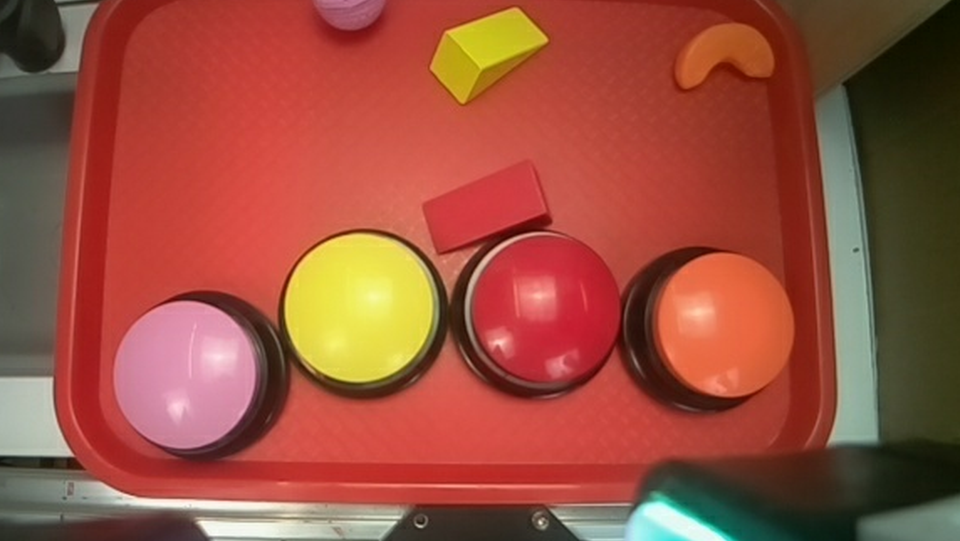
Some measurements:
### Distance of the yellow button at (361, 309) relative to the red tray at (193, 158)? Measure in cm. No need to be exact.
Around 14 centimetres.

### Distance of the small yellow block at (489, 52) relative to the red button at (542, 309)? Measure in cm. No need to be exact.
Around 14 centimetres.

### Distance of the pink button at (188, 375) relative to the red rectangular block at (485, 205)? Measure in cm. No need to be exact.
Around 17 centimetres.

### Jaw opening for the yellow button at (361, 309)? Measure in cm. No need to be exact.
Around 8 centimetres.

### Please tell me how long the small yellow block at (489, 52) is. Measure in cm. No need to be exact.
Around 6 centimetres.

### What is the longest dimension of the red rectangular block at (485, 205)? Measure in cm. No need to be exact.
Around 6 centimetres.

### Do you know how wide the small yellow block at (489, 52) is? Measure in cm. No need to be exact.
Around 3 centimetres.

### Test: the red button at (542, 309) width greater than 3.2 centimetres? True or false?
True.

